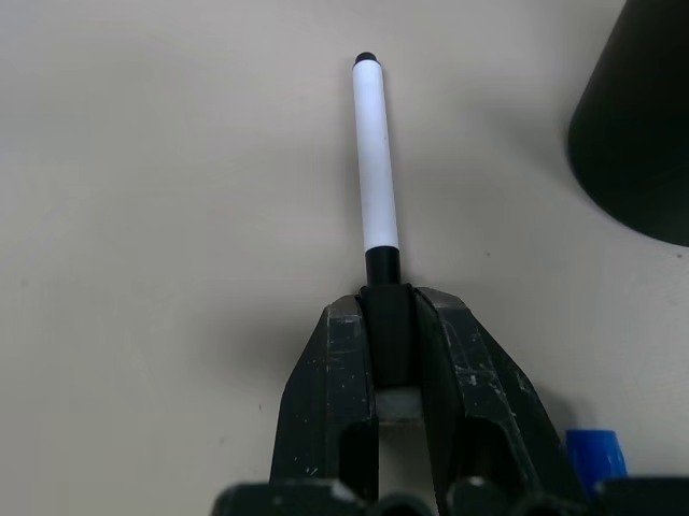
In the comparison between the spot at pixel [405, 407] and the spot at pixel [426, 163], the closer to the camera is the spot at pixel [405, 407].
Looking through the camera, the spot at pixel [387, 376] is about 8.7 cm away.
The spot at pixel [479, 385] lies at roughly 6.6 cm from the camera.
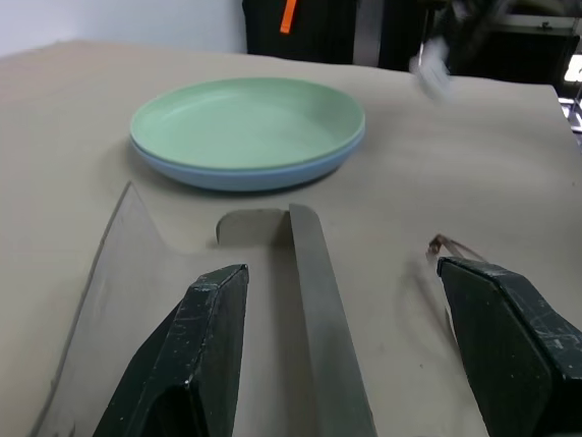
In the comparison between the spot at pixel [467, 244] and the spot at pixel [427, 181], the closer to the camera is the spot at pixel [467, 244].
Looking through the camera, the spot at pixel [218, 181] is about 27.4 cm away.
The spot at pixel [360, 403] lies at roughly 11.2 cm from the camera.
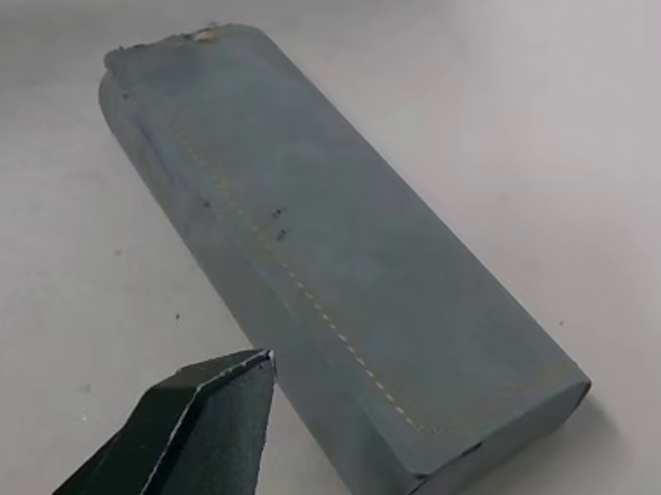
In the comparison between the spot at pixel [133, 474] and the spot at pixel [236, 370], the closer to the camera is the spot at pixel [133, 474].
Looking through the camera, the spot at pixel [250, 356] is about 9.7 cm away.
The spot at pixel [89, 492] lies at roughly 5.9 cm from the camera.
